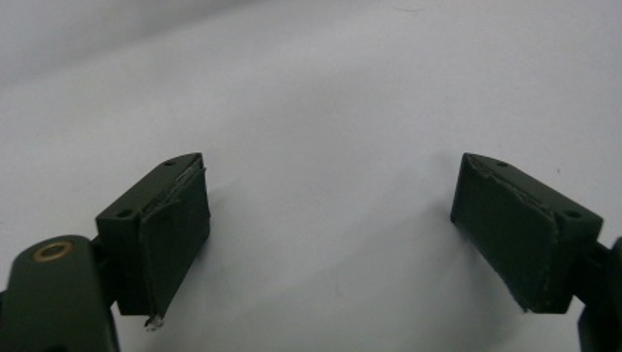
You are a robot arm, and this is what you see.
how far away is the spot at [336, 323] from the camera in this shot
Roughly 95 millimetres.
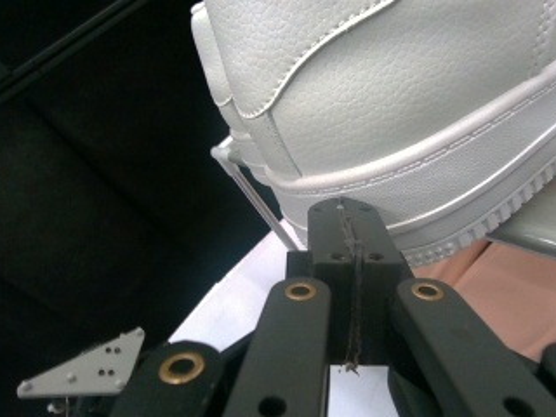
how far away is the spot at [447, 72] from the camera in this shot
Roughly 90 millimetres.
